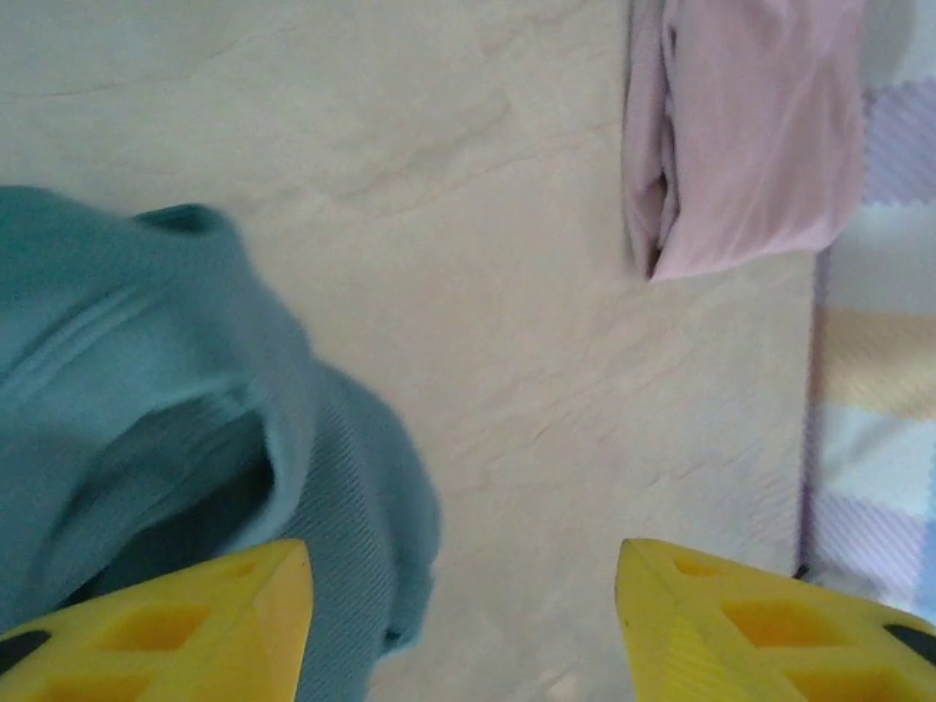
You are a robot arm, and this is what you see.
In screen terms, is the pink cloth located at <746, 130> up or down from the blue cloth located at <180, 432>?

up

Which way across the photo must the pink cloth located at <746, 130> be dragged so that it reaches the blue cloth located at <180, 432>? Answer right or left.

left

Depth relative to the camera, the pink cloth located at <746, 130> vs the blue cloth located at <180, 432>: closer or farther?

farther

